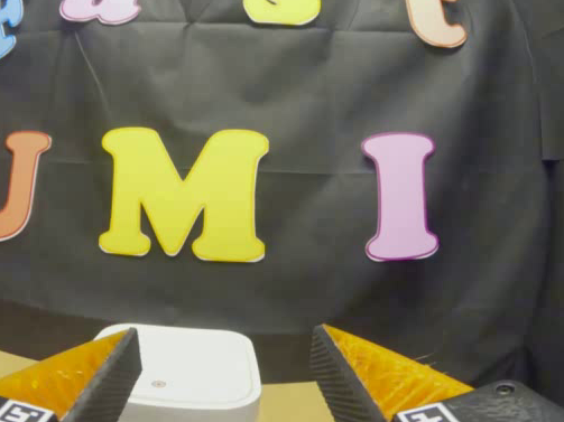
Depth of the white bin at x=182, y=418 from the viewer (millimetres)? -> 272 mm
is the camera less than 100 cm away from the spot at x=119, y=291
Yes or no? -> yes
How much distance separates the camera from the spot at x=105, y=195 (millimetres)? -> 669 mm
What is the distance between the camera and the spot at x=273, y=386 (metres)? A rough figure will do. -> 0.73 m
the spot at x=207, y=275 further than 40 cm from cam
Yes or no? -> yes
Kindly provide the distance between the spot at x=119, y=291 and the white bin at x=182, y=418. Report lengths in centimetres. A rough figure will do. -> 46 cm
